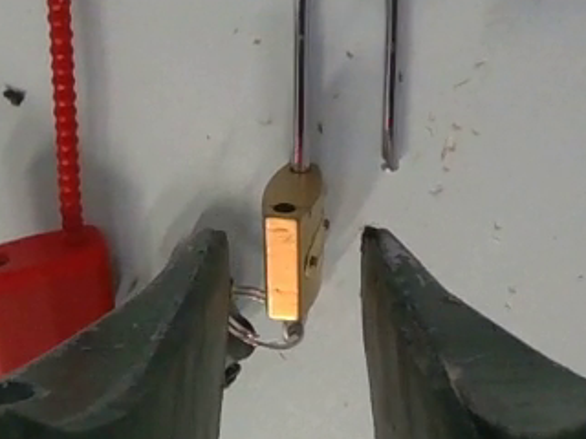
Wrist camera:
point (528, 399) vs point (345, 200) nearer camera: point (528, 399)
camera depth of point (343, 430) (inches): 9
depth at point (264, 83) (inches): 7
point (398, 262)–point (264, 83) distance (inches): 3
